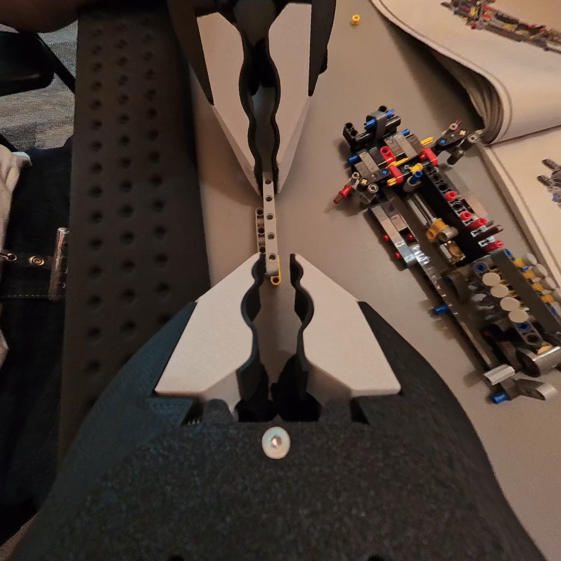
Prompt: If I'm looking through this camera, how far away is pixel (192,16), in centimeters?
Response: 13.3 cm

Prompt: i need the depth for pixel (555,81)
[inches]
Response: 7.2 in

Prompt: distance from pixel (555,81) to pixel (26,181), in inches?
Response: 20.1 in

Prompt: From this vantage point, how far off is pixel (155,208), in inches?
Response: 6.9 in

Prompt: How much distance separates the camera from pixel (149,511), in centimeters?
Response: 4.1 cm

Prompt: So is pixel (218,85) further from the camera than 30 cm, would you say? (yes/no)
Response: No

